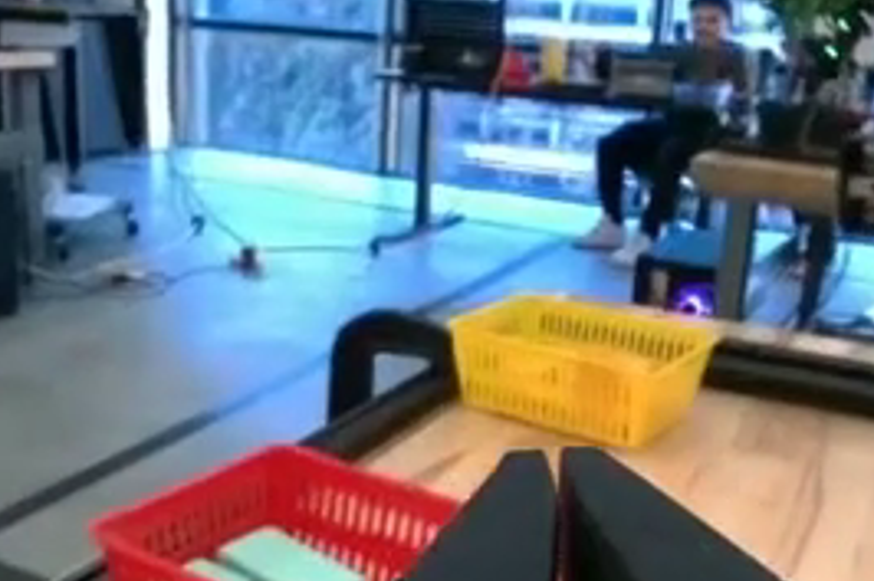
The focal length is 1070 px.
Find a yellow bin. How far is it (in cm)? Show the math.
Pixel: (586, 369)
Opposite edges: (453, 344), (695, 392)
Span in pixels = √((695 − 453)² + (392 − 344)²) = 247 px
Physical span ≈ 15.9 cm
Distance = focal length × physical span / span in pixels = 1070 × 15.9 / 247 = 68.9 cm
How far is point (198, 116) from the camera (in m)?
5.45
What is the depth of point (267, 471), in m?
0.49
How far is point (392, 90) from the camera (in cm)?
503.1
